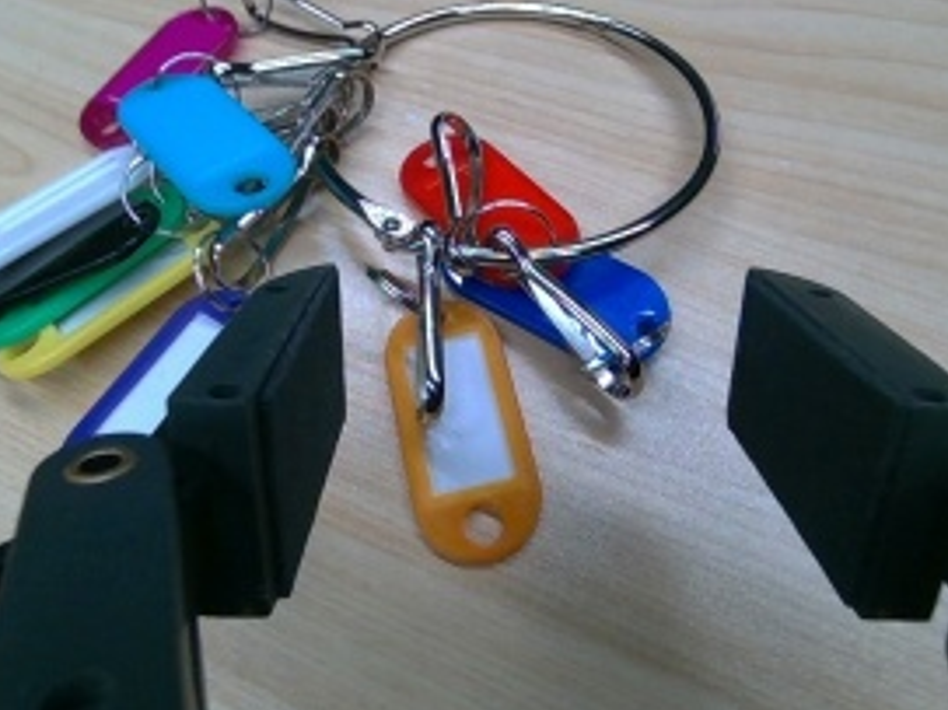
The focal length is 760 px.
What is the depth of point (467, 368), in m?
0.138
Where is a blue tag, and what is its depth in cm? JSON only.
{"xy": [204, 141], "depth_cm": 14.7}
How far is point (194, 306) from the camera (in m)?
0.144
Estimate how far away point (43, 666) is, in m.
0.048
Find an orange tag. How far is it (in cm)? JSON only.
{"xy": [467, 449], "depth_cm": 13.1}
